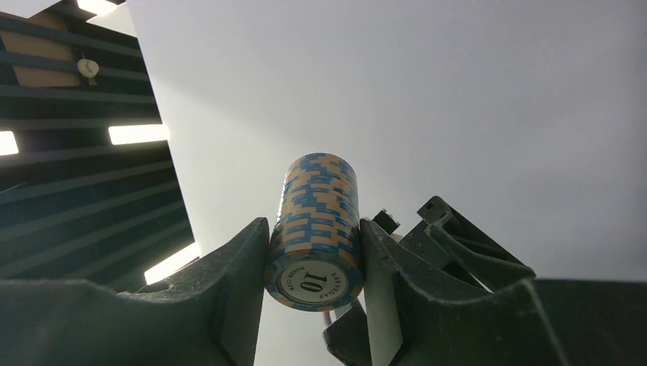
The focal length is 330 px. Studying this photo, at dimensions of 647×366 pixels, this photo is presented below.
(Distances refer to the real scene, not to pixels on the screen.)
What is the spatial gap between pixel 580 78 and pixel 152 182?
7.291 ft

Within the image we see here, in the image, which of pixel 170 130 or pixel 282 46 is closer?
pixel 282 46

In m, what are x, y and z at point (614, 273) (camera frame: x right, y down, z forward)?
(0.529, 0.164, 0.589)

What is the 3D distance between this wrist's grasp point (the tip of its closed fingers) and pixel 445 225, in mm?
126

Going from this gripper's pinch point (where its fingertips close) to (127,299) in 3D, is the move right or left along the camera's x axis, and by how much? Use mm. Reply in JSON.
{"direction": "left", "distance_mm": 22}

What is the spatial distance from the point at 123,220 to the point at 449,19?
1.994 m

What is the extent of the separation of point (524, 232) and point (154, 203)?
6.928 ft

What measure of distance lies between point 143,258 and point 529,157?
6.913 ft

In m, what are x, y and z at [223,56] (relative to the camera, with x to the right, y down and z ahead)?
(-0.201, -0.260, 0.683)

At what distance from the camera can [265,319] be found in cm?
77.8

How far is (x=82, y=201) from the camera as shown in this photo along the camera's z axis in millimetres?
1714

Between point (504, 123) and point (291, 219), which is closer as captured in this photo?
point (291, 219)

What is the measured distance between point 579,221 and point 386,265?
665mm

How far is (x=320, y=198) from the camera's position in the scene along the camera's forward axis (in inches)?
5.57

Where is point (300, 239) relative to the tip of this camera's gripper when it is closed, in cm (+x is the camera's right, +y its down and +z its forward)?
(-0.4, 0.3, -2.8)

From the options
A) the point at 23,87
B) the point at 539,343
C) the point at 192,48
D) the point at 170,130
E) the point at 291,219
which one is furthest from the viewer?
the point at 23,87

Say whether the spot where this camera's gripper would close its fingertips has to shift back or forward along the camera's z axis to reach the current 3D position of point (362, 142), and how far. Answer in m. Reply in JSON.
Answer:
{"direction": "forward", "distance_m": 0.501}

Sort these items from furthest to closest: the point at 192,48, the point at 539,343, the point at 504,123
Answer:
the point at 192,48 > the point at 504,123 > the point at 539,343

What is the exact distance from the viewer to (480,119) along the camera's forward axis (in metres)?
0.589

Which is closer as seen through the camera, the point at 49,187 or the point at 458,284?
the point at 458,284

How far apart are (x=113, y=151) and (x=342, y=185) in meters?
2.160

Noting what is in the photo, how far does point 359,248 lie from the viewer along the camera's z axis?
0.430 ft

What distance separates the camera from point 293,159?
27.30 inches

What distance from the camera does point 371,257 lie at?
0.372 ft

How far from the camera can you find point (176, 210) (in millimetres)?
2316

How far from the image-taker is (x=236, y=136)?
0.715 meters

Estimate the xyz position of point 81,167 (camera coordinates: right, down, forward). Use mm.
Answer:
(-1279, -81, 1748)
